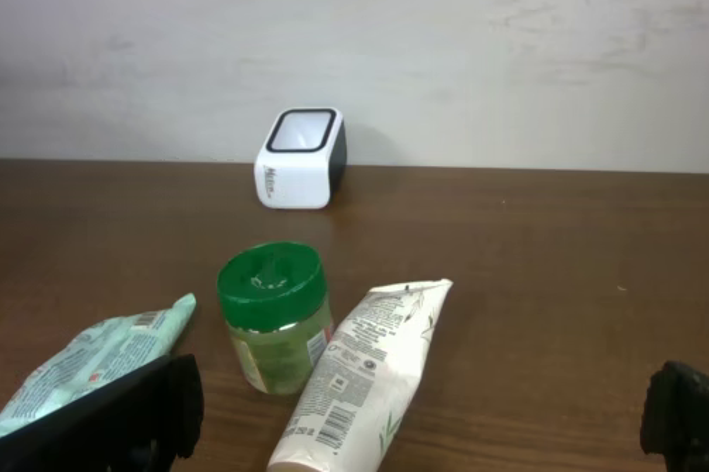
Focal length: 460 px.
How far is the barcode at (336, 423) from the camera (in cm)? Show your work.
Actual size ≈ 2.0 cm
Edge pixels: (327, 444), (343, 410)
Size in the image = √((343 - 327)² + (444 - 410)²) = 38 px
Depth = focal length × actual size / size in the image = 460 × 2.0 / 38 = 24.2 cm
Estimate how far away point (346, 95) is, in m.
0.613
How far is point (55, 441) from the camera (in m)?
0.061
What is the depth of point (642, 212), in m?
0.500
